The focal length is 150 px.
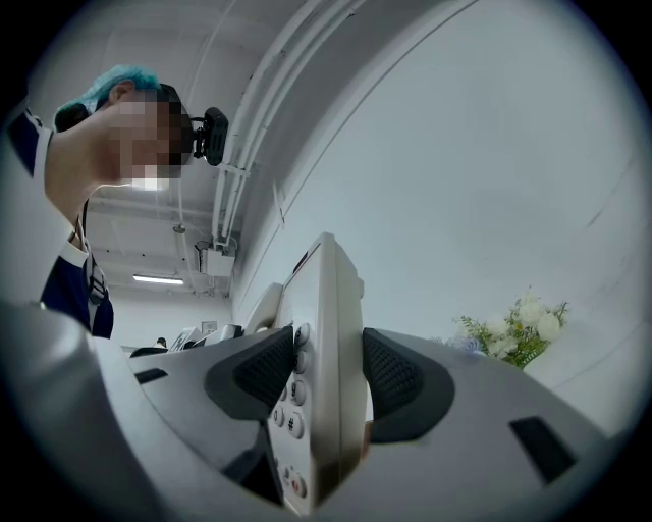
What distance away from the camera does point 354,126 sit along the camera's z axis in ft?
2.37

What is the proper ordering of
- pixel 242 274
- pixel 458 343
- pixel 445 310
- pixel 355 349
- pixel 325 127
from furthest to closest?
pixel 242 274
pixel 325 127
pixel 445 310
pixel 458 343
pixel 355 349

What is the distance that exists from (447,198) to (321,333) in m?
0.51

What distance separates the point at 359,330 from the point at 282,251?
1.27 meters

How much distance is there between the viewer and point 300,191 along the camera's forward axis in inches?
45.69

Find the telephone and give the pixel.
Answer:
(326, 335)

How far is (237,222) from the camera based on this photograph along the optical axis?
2.85 m

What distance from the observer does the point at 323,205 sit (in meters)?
0.88

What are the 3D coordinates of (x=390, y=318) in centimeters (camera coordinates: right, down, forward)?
(22.2, 21.4, 48.6)

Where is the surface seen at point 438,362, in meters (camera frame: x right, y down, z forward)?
(0.047, 0.044, 0.048)

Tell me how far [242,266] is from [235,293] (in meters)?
1.21

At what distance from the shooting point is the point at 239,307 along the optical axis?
9.898 feet

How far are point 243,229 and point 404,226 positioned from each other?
3053mm

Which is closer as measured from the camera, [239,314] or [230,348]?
[230,348]

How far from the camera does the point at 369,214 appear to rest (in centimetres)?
60.6

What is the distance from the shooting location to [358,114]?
0.70 meters

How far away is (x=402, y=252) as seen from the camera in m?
0.48

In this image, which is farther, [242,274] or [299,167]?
[242,274]
